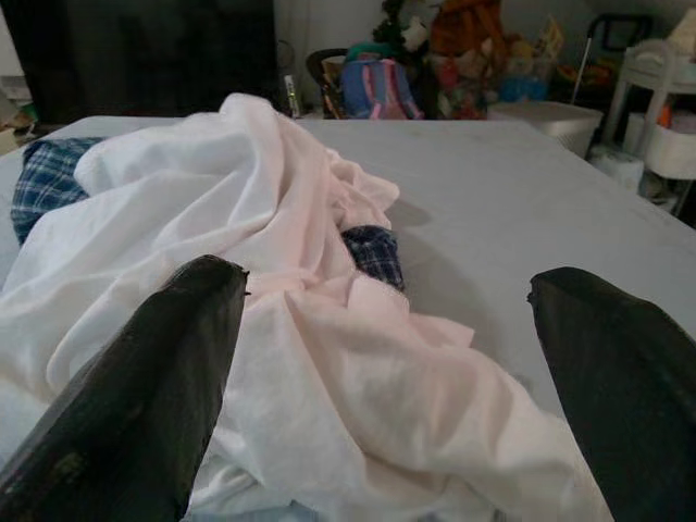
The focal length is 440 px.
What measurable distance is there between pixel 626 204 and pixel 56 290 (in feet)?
1.74

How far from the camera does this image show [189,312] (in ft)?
0.24

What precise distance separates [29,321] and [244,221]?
97mm

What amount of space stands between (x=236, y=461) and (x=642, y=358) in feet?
0.48

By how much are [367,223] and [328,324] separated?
0.585 feet

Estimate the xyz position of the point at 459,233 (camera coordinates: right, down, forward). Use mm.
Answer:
(107, -22, 416)

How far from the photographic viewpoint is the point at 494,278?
34.5 centimetres

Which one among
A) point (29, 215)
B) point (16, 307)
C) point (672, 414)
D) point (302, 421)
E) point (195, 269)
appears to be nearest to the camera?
point (672, 414)

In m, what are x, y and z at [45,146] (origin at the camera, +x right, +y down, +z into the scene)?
(-0.215, -0.079, 0.311)

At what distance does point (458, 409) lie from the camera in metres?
0.16

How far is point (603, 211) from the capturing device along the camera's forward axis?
0.47 m

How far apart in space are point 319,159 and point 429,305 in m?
0.13

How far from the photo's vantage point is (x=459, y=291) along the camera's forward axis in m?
0.33

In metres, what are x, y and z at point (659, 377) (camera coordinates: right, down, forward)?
(0.045, 0.017, 0.063)

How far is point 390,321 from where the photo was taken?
6.61 inches

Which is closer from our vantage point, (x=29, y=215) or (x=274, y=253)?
(x=274, y=253)

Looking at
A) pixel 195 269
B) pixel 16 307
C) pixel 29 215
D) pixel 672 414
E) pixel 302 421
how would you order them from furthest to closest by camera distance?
pixel 29 215 > pixel 16 307 > pixel 302 421 > pixel 195 269 > pixel 672 414

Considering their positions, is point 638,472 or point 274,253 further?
point 274,253

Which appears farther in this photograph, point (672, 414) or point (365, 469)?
point (365, 469)

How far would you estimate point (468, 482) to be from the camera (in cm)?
16.2

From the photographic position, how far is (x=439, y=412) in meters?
0.16

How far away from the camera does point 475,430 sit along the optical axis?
157 millimetres

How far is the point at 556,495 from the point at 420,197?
1.190 ft
